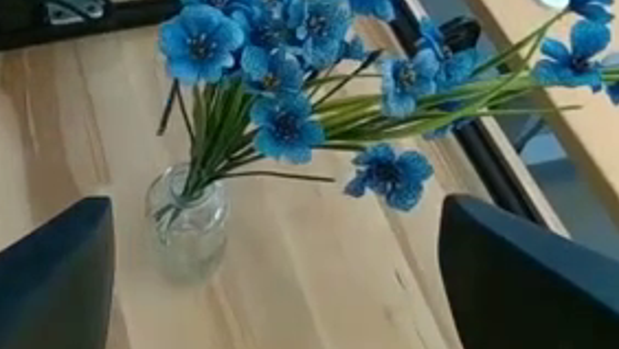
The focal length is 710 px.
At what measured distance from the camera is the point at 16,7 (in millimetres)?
626

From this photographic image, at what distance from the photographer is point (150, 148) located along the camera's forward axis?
0.613 m

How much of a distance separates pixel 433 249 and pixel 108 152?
0.928 ft

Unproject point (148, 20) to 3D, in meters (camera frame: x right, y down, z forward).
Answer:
(-0.163, -0.154, 0.694)

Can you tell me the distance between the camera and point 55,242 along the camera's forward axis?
8.4 cm

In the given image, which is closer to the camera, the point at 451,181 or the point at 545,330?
the point at 545,330

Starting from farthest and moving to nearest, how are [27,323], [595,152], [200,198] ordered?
[595,152], [200,198], [27,323]

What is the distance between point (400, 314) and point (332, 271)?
0.060m

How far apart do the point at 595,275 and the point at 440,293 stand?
506mm

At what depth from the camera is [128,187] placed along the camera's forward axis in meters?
0.589

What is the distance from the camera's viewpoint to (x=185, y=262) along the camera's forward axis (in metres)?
0.547

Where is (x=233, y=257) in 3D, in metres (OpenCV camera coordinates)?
(-0.061, 0.065, 0.568)

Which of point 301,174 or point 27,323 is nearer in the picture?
point 27,323

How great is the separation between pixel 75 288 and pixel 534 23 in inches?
29.96

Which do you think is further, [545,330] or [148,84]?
[148,84]

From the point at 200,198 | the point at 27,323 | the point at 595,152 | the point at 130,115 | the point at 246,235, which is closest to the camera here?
the point at 27,323

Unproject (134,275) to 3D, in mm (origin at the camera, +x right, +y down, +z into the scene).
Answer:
(-135, 77, 547)

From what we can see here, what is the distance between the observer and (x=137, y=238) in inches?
22.22

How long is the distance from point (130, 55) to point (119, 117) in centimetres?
7.7

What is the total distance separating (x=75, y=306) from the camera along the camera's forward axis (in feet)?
0.272

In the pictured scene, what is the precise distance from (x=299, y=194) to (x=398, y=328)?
133 mm

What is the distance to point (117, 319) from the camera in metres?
0.526

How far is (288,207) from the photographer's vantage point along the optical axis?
1.973ft
